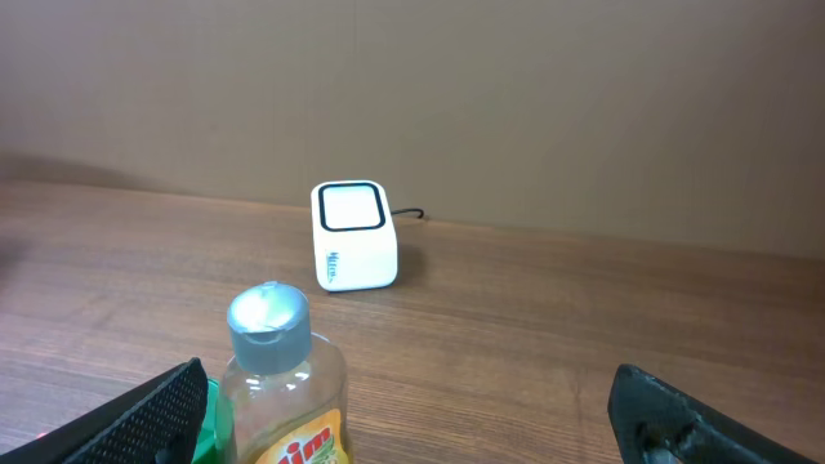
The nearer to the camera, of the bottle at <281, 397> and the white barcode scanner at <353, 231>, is the bottle.
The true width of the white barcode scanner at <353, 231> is 89mm.
